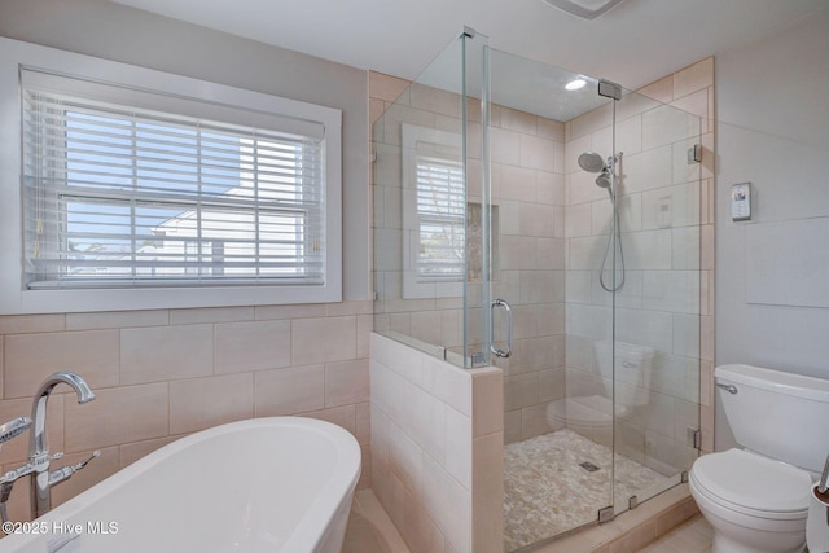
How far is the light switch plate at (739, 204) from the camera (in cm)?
188.6
